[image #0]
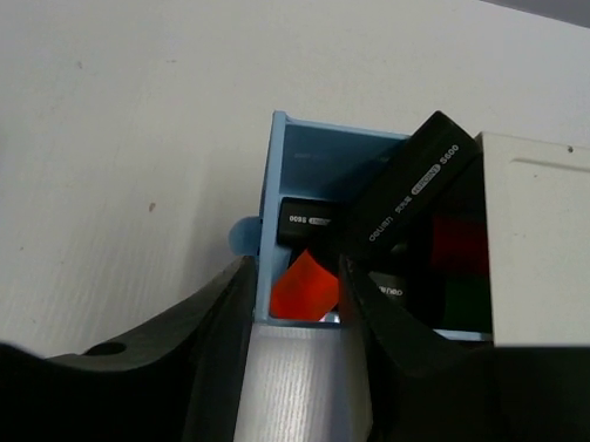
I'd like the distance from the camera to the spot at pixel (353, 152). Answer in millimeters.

The camera is 180 millimeters from the spot at pixel (353, 152).

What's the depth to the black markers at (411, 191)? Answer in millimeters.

It's about 167 millimeters away.

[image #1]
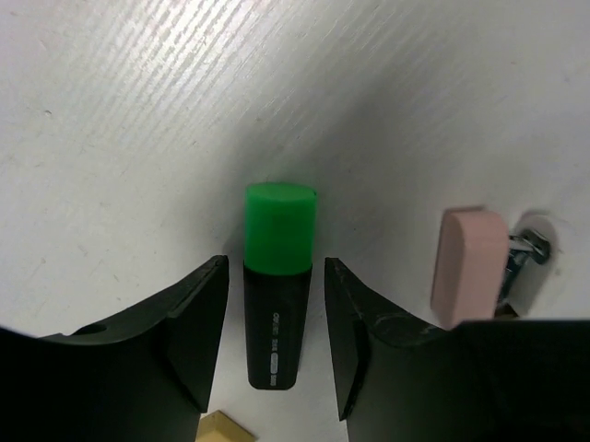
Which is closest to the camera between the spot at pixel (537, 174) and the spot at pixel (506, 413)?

The spot at pixel (506, 413).

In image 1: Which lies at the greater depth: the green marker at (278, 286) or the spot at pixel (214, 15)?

It's the green marker at (278, 286).

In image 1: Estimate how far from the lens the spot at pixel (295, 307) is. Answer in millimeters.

Roughly 150 millimeters from the viewpoint.

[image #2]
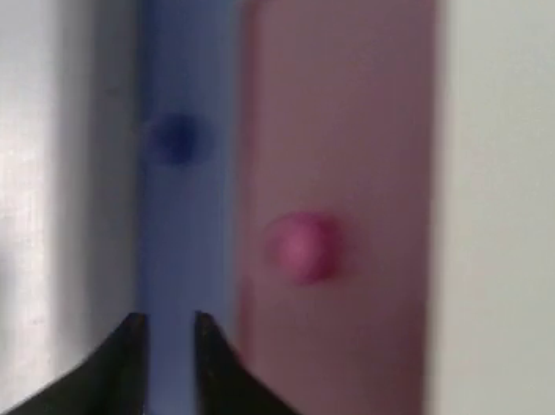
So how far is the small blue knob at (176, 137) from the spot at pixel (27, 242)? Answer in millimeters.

It comes to 72 millimeters.

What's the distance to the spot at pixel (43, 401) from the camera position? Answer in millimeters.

Somewhere near 85 millimeters.

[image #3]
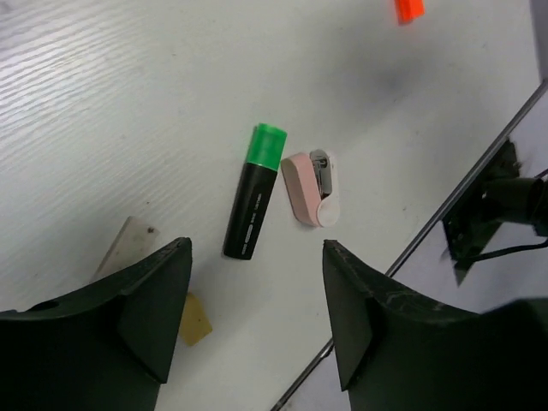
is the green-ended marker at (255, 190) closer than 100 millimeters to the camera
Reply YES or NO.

NO

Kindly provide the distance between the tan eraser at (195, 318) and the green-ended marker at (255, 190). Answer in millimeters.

Approximately 104 millimeters.

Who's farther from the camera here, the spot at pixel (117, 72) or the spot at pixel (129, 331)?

I'd go with the spot at pixel (117, 72).

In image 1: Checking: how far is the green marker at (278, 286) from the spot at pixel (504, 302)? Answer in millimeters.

They're about 91 millimeters apart.

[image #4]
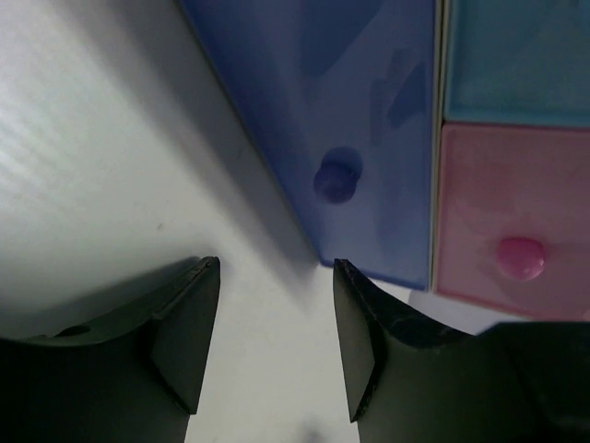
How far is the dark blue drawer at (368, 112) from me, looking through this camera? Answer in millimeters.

Approximately 123 millimeters.

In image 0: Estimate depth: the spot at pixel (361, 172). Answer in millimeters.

193 millimeters.

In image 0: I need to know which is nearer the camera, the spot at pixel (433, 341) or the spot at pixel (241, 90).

I'd say the spot at pixel (433, 341).

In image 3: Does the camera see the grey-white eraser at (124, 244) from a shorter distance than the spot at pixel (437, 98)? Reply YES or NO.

YES

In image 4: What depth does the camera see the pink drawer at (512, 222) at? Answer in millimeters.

Looks like 151 millimeters.

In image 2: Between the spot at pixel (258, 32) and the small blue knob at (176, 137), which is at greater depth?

The small blue knob at (176, 137) is the farther one.

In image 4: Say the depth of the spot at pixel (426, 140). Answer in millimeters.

That's 126 millimeters.

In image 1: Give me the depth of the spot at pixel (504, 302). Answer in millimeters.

Depth: 144 millimeters.

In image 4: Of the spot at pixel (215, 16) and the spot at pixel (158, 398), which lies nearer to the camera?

Looks like the spot at pixel (158, 398).

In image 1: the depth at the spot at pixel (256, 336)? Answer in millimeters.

Roughly 159 millimeters from the viewpoint.

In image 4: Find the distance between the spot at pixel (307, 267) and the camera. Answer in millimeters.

That's 261 millimeters.

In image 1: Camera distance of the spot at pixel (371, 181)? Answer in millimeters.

Approximately 139 millimeters.

